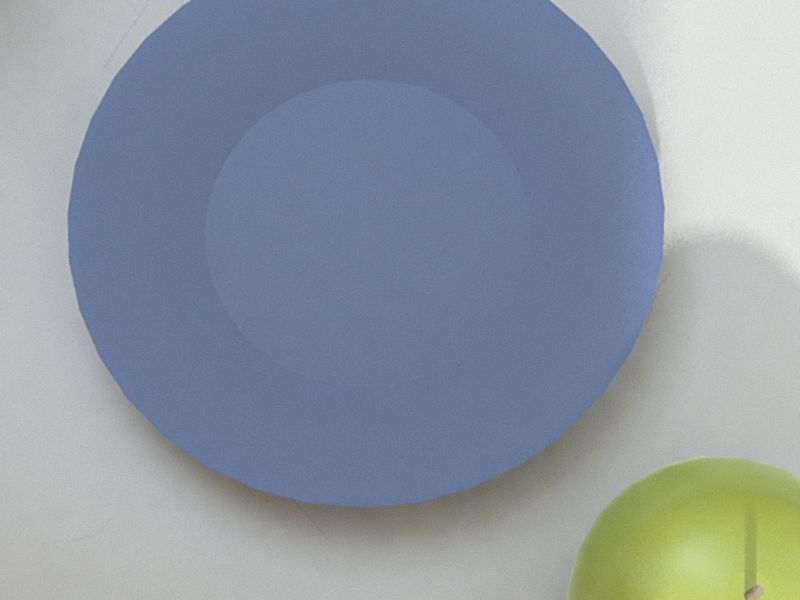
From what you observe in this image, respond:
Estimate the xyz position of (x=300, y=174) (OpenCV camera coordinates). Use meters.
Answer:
(-0.028, -0.035, 0.456)

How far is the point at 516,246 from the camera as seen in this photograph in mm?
448

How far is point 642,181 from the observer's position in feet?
1.435

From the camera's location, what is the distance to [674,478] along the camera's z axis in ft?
1.238

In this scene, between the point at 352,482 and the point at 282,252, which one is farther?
the point at 282,252

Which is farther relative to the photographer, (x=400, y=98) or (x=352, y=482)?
(x=400, y=98)

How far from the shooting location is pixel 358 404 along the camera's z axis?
1.421 ft

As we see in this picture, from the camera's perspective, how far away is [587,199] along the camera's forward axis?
44.3 centimetres

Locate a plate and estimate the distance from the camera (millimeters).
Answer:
(365, 238), 450 millimeters

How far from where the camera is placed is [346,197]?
45.4cm

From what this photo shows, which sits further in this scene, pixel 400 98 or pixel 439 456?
pixel 400 98

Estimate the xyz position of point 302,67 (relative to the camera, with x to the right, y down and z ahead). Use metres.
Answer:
(-0.028, -0.067, 0.462)

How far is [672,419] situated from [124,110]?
0.568ft

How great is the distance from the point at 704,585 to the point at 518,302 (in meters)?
0.112

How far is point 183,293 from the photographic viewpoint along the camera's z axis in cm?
44.2

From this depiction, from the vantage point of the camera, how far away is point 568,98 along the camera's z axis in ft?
1.476

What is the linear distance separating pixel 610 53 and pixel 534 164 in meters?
0.044

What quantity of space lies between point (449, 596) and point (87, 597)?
0.096 meters
